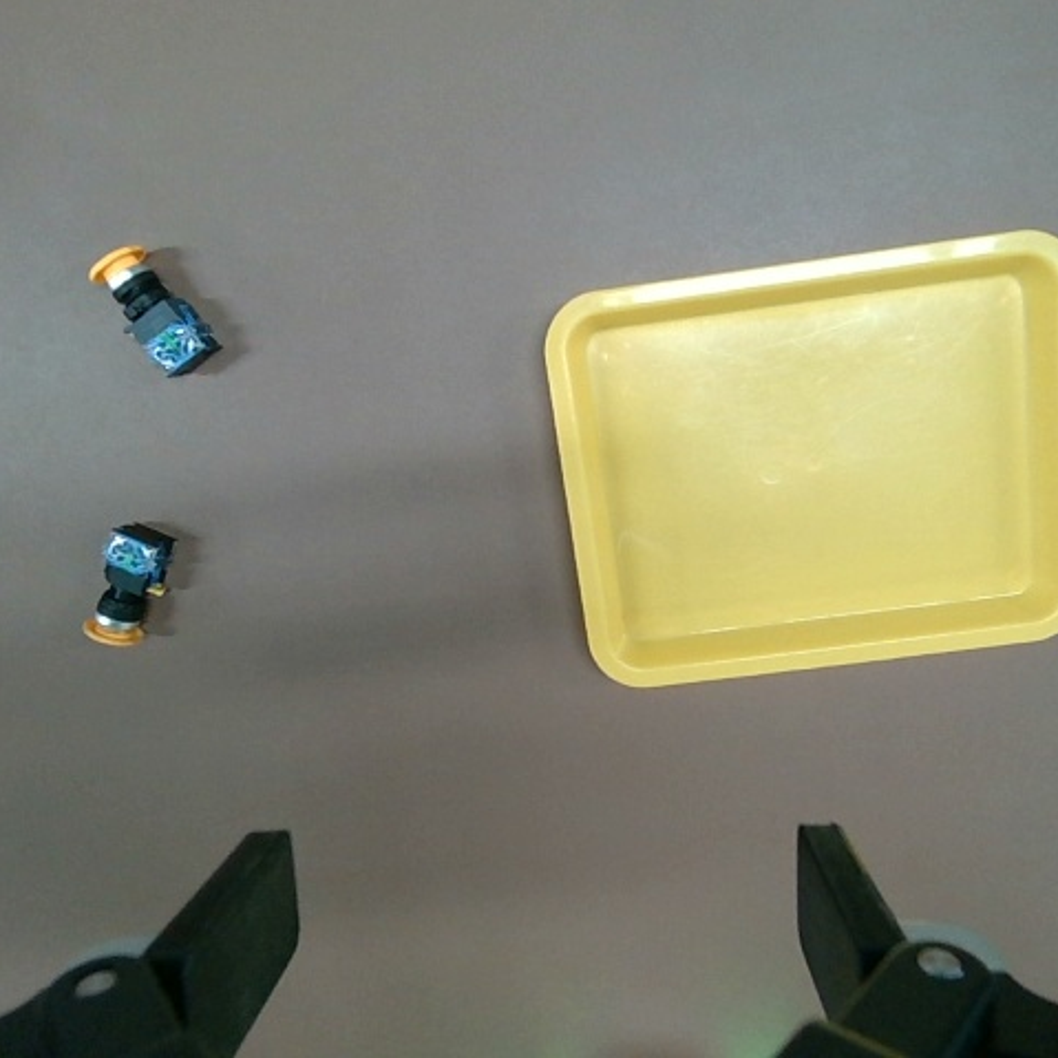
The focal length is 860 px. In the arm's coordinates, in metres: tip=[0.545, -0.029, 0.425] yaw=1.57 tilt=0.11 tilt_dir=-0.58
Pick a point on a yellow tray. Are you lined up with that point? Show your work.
Yellow tray: at (822, 460)
Spot straight below the gripper: (618, 489)
Offset right in the picture ≈ 0.136 m
Offset up in the picture ≈ 0.019 m
Picture right, in the arm's axes = (cos(yaw), sin(yaw)) = (cos(1.57), sin(1.57)) = (0.001, 1.000)
Picture up, in the arm's axes = (-sin(yaw), cos(yaw)) = (-1.000, 0.001)
Move = offset right * picture right + offset up * picture up = 0.136 * (0.001, 1.000) + 0.019 * (-1.000, 0.001) = (-0.019, 0.136) m
New position = tip + move = (0.545, -0.029) + (-0.019, 0.136) = (0.526, 0.107) m
Distance to move = sqrt((-0.019)^2 + 0.136^2) = 0.137 m
Lined up (within 0.02 m)? 0.137 >= 0.02, so no
